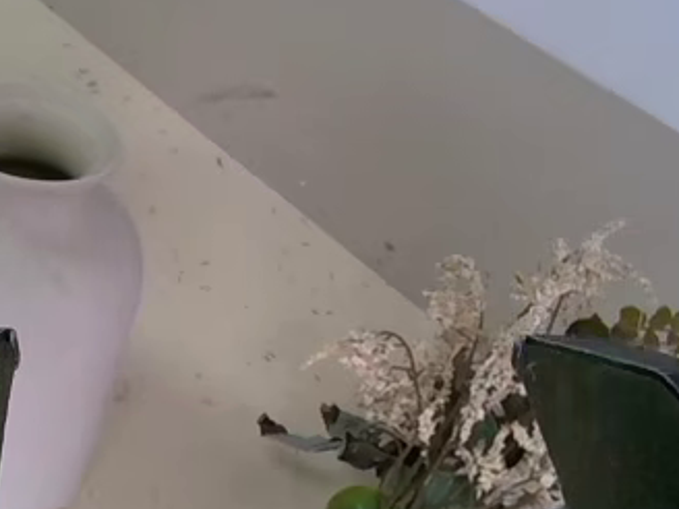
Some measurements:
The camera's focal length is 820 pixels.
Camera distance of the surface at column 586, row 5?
72.7cm

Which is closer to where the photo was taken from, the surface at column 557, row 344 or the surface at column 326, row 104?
the surface at column 557, row 344

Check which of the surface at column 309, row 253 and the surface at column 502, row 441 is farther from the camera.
the surface at column 309, row 253

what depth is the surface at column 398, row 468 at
28.8cm

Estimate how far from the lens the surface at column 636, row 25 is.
71.4cm

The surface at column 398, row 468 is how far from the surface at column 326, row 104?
32.5cm

